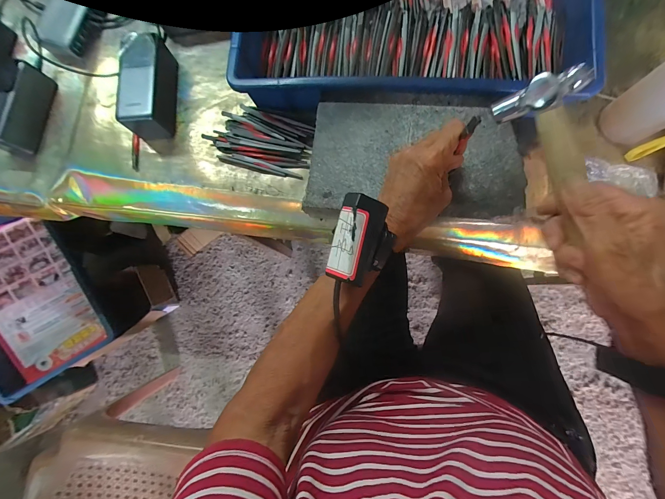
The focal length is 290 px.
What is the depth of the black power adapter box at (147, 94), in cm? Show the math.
Edge pixels: (151, 32), (146, 142)
Physical size ≈ 15.2 cm
Apparent size = √((151 - 146)² + (142 - 32)²) = 110 px
Depth = focal length × physical size / apparent size = 290 × 15.2 / 110 = 40.1 cm
